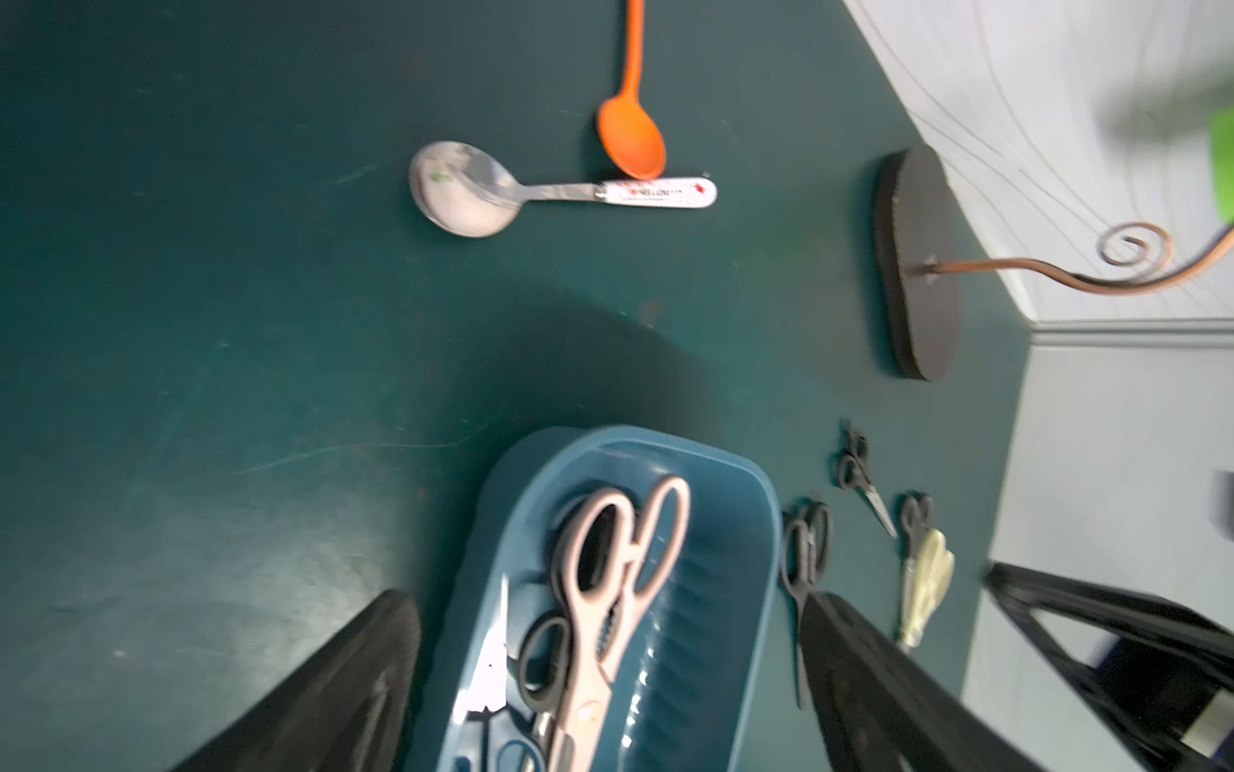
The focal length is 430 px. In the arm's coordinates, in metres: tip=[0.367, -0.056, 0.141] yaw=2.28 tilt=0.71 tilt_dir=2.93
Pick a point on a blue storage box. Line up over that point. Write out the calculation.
Blue storage box: pixel (683, 687)
Spot straight below the gripper: (507, 523)
Error right in the image ~ 0.118 m
Error up in the image ~ -0.130 m
Image right, in the arm's axes = (cos(yaw), sin(yaw)) = (cos(2.28), sin(2.28)) = (-0.651, 0.759)
Image up, in the arm's axes = (-sin(yaw), cos(yaw)) = (-0.759, -0.651)
Move = error right * image right + error up * image up = 0.118 * (-0.651, 0.759) + (-0.130) * (-0.759, -0.651) = (0.022, 0.174) m
New position = tip + move = (0.367, -0.056) + (0.022, 0.174) = (0.389, 0.118) m
Distance to move = sqrt(0.022**2 + 0.174**2) = 0.175 m
Lined up to begin with (within 0.02 m)? 0.175 >= 0.02, so no
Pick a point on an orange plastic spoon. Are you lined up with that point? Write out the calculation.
Orange plastic spoon: pixel (632, 137)
Spot straight below the gripper: (507, 523)
Error right in the image ~ 0.091 m
Error up in the image ~ 0.160 m
Image right, in the arm's axes = (cos(yaw), sin(yaw)) = (cos(2.28), sin(2.28)) = (-0.651, 0.759)
Image up, in the arm's axes = (-sin(yaw), cos(yaw)) = (-0.759, -0.651)
Move = error right * image right + error up * image up = 0.091 * (-0.651, 0.759) + 0.160 * (-0.759, -0.651) = (-0.181, -0.035) m
New position = tip + move = (0.367, -0.056) + (-0.181, -0.035) = (0.186, -0.091) m
Distance to move = sqrt((-0.181)**2 + (-0.035)**2) = 0.184 m
Lined up (within 0.02 m)? 0.184 >= 0.02, so no
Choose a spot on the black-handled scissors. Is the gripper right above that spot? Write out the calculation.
Black-handled scissors: pixel (807, 529)
Spot straight below the gripper: (507, 523)
Error right in the image ~ 0.272 m
Error up in the image ~ -0.083 m
Image right, in the arm's axes = (cos(yaw), sin(yaw)) = (cos(2.28), sin(2.28)) = (-0.651, 0.759)
Image up, in the arm's axes = (-sin(yaw), cos(yaw)) = (-0.759, -0.651)
Move = error right * image right + error up * image up = 0.272 * (-0.651, 0.759) + (-0.083) * (-0.759, -0.651) = (-0.114, 0.260) m
New position = tip + move = (0.367, -0.056) + (-0.114, 0.260) = (0.253, 0.204) m
Distance to move = sqrt((-0.114)**2 + 0.260**2) = 0.284 m
Lined up (within 0.02 m)? 0.284 >= 0.02, so no
